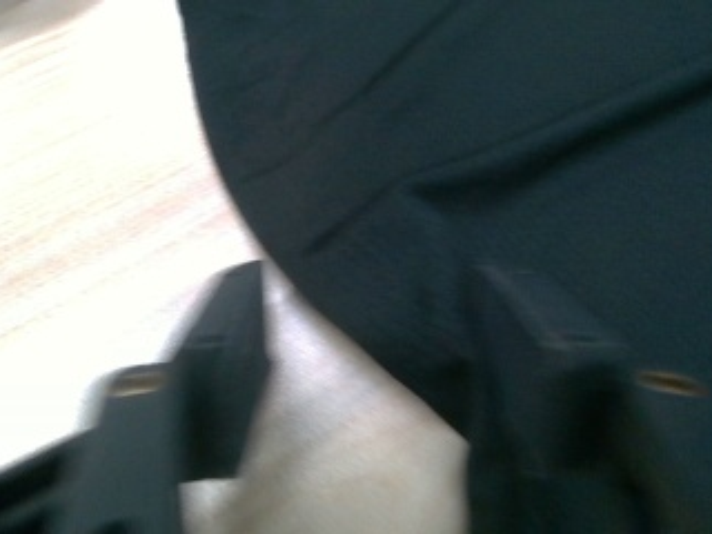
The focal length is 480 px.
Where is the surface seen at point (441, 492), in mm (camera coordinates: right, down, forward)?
(18, 49, 106)

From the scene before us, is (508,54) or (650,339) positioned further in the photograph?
(508,54)

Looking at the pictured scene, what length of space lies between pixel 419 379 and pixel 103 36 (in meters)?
0.14

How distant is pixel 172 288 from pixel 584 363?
9.4cm

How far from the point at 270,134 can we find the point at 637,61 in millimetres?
127

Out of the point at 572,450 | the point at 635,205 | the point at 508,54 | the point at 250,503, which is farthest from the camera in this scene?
the point at 508,54

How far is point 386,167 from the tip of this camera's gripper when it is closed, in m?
0.03

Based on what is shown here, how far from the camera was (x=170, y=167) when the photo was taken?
0.440 ft

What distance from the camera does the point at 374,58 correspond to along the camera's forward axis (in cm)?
15.0

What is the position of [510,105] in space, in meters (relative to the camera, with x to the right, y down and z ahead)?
(0.045, -0.048, 0.145)

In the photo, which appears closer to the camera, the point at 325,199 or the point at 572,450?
the point at 572,450

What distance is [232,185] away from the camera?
125 mm

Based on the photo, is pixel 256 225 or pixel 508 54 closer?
pixel 256 225

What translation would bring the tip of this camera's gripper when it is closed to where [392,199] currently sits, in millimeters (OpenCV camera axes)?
(6, -24, 3)

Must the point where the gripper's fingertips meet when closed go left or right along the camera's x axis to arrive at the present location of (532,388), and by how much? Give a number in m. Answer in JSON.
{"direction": "right", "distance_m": 0.024}

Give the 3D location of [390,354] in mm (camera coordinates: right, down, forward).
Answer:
(7, 17, 97)

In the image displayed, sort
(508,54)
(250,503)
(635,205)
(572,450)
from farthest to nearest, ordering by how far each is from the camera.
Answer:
(508,54) > (635,205) > (250,503) > (572,450)

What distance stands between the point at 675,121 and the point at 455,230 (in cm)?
9.0

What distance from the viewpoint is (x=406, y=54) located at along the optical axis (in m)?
0.15

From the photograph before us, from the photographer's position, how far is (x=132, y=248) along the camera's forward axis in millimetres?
123

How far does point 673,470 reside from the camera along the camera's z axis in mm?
55

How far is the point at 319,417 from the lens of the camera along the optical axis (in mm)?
110

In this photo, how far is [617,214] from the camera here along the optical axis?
126mm

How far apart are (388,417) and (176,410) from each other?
0.202 ft

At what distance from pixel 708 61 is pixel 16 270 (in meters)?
0.22

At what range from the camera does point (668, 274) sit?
11.6cm

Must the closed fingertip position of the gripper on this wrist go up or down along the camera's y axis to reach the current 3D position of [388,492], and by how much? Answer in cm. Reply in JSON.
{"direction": "down", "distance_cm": 4.2}
